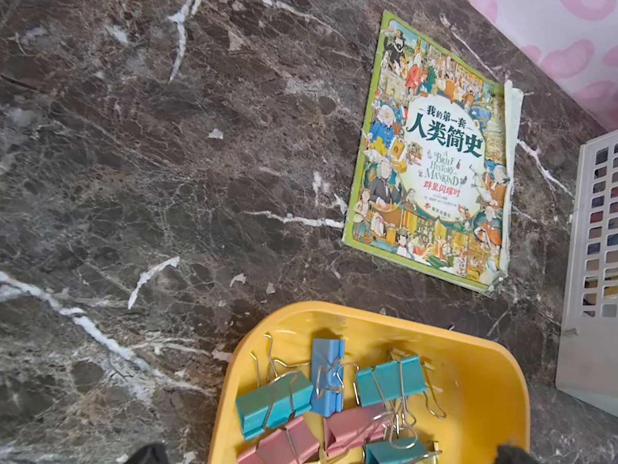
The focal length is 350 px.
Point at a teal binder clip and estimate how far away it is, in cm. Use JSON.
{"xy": [391, 459], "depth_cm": 26.2}
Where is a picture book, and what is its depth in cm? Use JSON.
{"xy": [432, 186], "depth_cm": 33.8}
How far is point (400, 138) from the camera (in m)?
0.328
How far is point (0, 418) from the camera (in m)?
0.185
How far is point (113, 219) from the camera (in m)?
0.220
